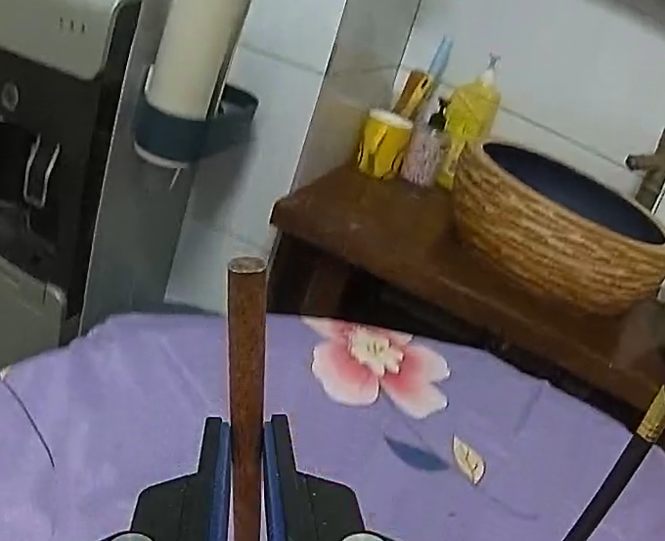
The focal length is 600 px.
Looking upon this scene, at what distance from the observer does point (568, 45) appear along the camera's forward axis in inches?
40.76

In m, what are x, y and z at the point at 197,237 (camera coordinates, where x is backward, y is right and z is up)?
(-0.996, -0.228, 0.057)

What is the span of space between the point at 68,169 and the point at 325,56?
385mm

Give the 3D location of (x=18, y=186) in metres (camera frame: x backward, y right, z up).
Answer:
(-0.794, -0.460, 0.127)

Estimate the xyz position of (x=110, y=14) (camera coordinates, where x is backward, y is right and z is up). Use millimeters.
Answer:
(-581, -235, 283)

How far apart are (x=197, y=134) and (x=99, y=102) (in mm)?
128

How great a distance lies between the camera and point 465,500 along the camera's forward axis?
17.68 inches

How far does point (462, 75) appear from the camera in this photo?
1128 mm

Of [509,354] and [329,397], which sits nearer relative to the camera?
[329,397]

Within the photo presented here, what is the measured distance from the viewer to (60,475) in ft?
1.108

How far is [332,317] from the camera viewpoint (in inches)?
35.67

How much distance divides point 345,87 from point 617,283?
50.6 cm

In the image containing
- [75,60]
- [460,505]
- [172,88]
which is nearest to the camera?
[460,505]

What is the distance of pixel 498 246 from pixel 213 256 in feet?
1.536

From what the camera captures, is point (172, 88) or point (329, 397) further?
point (172, 88)

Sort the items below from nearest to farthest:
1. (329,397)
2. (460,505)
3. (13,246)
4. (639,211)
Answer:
(460,505) → (329,397) → (13,246) → (639,211)

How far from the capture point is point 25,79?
0.654 metres

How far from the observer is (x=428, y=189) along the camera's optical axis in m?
1.098

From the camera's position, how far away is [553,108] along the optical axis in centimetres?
108.8

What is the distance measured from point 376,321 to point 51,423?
0.618 metres

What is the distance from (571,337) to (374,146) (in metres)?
0.491

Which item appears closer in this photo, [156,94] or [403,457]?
[403,457]

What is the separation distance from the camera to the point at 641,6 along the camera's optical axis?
95.8 centimetres
